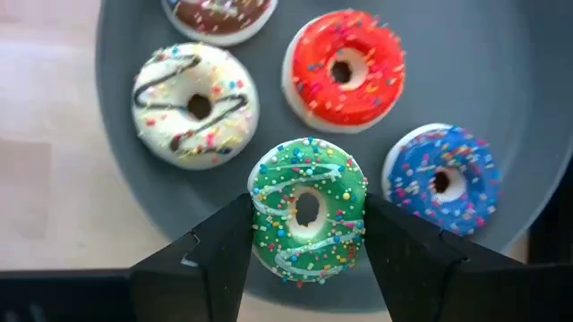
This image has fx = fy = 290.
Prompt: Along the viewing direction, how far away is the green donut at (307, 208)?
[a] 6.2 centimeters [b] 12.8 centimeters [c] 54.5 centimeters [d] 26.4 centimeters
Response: [b]

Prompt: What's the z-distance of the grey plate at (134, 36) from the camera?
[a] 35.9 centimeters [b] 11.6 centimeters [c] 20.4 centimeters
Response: [b]

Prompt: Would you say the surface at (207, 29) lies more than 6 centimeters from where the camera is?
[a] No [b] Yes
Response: [b]

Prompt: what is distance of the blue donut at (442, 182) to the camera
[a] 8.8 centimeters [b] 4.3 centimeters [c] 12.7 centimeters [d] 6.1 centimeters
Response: [c]

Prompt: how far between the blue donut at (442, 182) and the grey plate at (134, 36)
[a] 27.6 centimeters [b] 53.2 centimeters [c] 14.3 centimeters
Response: [c]

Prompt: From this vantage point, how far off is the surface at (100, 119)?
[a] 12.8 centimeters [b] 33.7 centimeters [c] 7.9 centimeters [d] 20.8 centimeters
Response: [a]

